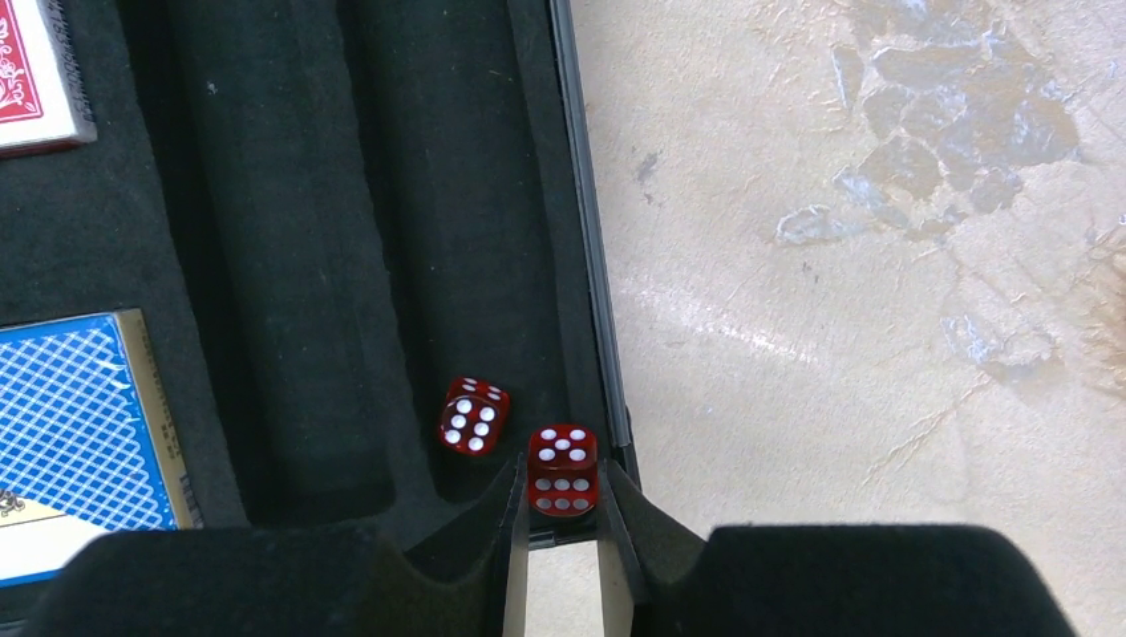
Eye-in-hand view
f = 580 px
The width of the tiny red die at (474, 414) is 0.7 inches.
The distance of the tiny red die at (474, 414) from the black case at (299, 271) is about 2.6 inches.
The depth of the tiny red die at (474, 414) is 6.4 inches.
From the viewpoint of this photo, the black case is 6.6 inches away.
